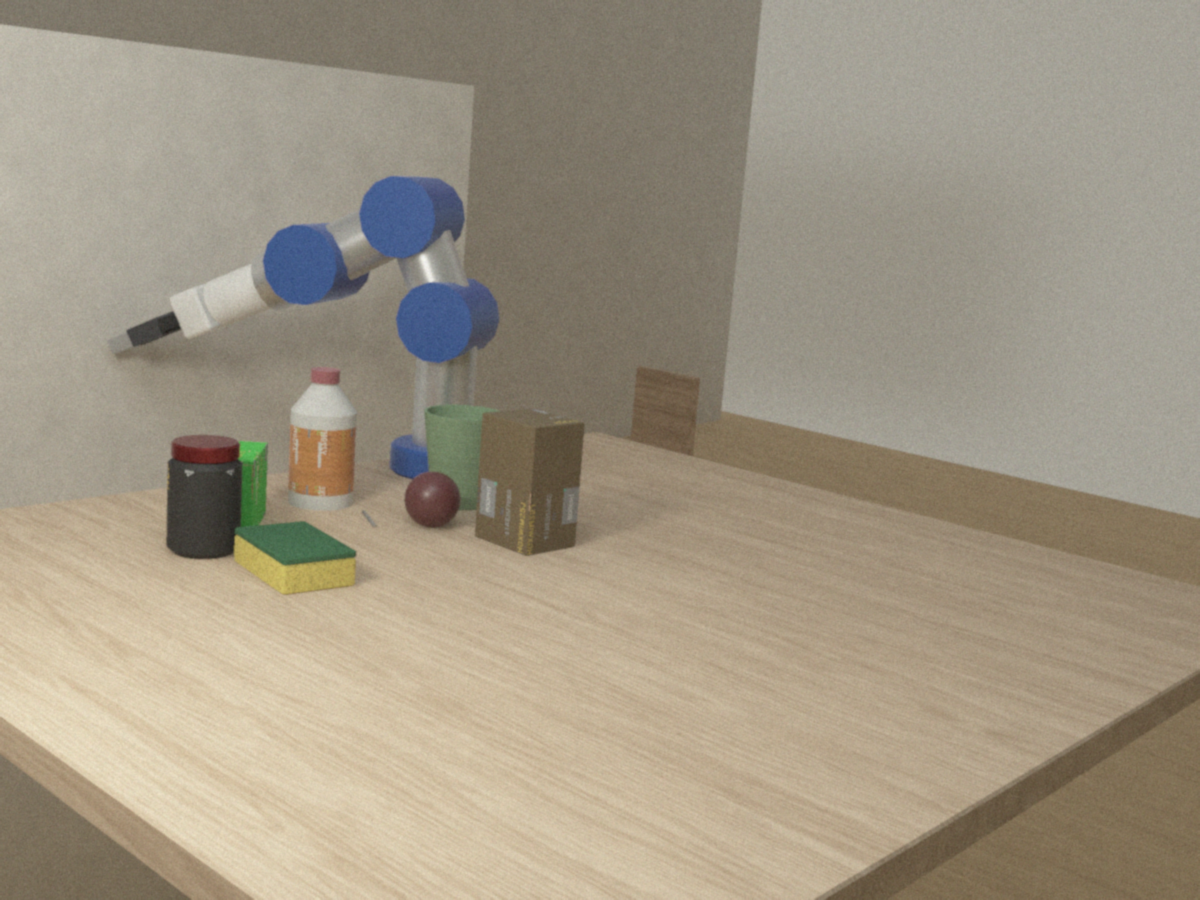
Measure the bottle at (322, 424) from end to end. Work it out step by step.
Real size ≈ 14.7 cm
Edge pixels: (320, 510), (325, 367)
Size in pixels = √((325 - 320)² + (510 - 367)²) = 143 px
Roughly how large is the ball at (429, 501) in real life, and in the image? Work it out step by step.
Real size ≈ 5.6 cm
Edge pixels: (412, 519), (452, 479)
Size in pixels = √((452 - 412)² + (519 - 479)²) = 57 px
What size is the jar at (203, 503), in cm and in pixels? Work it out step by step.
Real size ≈ 11.0 cm
Edge pixels: (203, 559), (205, 435)
Size in pixels = √((205 - 203)² + (559 - 435)²) = 124 px
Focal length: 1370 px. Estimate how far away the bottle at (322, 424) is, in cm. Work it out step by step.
Distance from the camera = focal length × real size / size in pixels = 1370 × 14.7 / 143 = 140.8 cm
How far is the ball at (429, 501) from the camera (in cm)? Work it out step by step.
Distance from the camera = focal length × real size / size in pixels = 1370 × 5.6 / 57 = 134.6 cm
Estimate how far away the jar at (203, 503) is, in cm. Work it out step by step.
Distance from the camera = focal length × real size / size in pixels = 1370 × 11.0 / 124 = 121.5 cm
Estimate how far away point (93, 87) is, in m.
1.635
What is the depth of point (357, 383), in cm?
201.3
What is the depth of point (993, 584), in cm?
134.6
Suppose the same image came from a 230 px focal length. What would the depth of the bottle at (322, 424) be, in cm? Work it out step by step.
Distance from the camera = focal length × real size / size in pixels = 230 × 14.7 / 143 = 23.6 cm
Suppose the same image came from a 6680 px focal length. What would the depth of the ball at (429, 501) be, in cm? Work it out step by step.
Distance from the camera = focal length × real size / size in pixels = 6680 × 5.6 / 57 = 656.3 cm
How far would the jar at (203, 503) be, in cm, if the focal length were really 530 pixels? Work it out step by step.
Distance from the camera = focal length × real size / size in pixels = 530 × 11.0 / 124 = 47.0 cm
